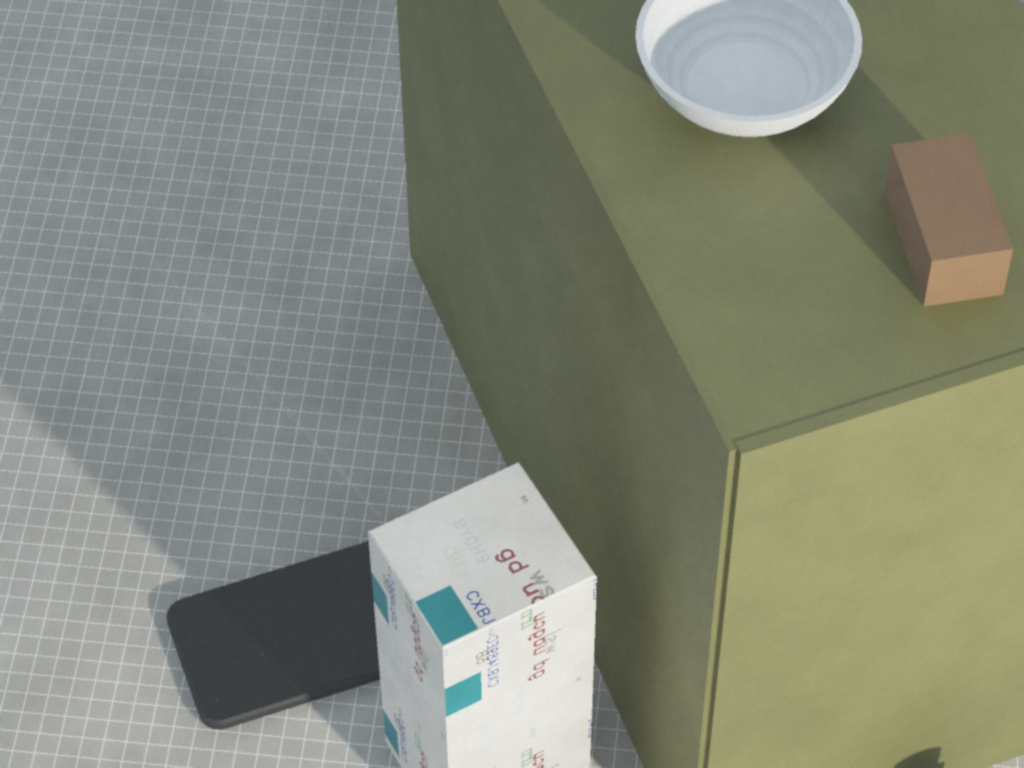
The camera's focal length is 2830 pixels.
### Depth reading at the bowl at x=749, y=59 (millimetres)?
1180 mm.

### Which of the box at x=484, y=631 or the spot at pixel x=279, y=598 is the shorter distance from the camera?
The box at x=484, y=631.

### depth from camera for the spot at pixel x=711, y=312
Use millimetres.
1106 mm.

### Give me the depth of the block at x=947, y=220. Use millimetres.
1096 mm.

### Which of the spot at pixel x=67, y=347 and the spot at pixel x=827, y=424 is at the front, depth-wise?
The spot at pixel x=827, y=424.

### What depth would a depth sensor at the camera report for the spot at pixel x=458, y=361 (millimetres)?
1522 mm.

